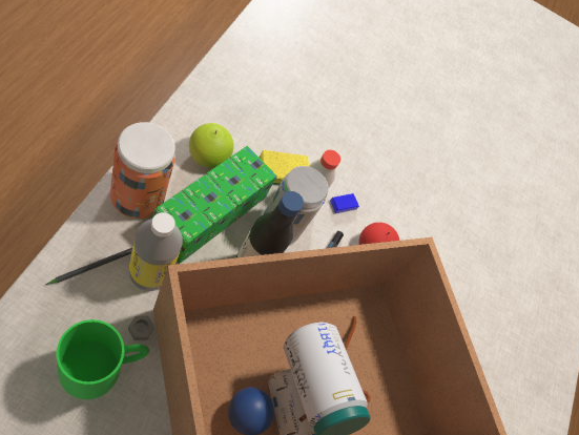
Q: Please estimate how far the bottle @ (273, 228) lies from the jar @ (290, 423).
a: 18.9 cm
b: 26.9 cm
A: b
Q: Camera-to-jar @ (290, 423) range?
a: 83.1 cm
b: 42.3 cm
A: a
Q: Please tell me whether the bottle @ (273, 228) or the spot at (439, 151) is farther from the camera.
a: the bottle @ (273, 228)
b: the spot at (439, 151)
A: b
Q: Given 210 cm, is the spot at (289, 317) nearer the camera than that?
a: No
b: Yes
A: b
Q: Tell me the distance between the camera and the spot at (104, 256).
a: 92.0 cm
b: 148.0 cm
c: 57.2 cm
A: a
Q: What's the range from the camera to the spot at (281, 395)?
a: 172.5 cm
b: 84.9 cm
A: b
